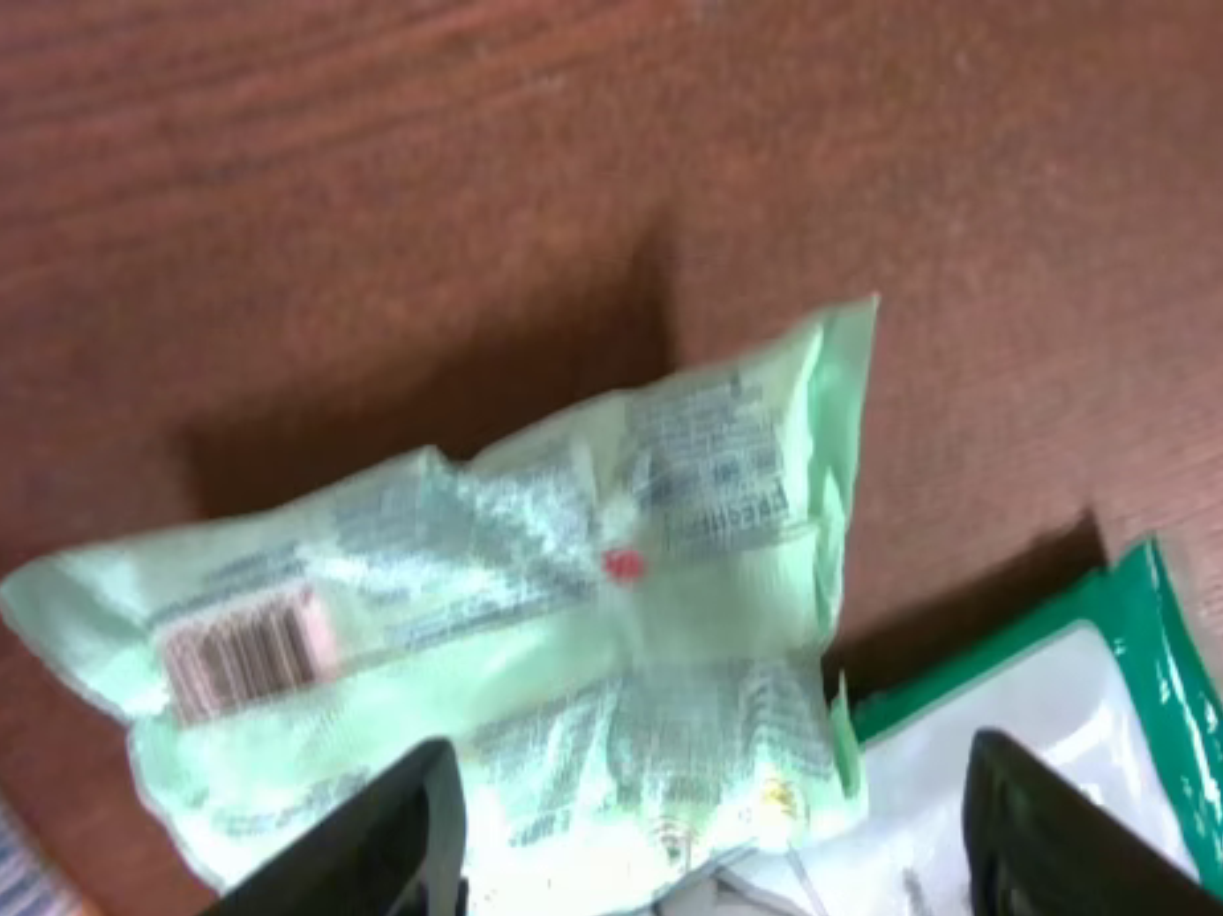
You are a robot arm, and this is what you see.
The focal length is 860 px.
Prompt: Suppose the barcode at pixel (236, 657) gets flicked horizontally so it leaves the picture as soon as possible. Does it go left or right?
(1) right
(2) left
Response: (2) left

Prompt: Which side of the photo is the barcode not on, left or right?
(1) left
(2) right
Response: (2) right

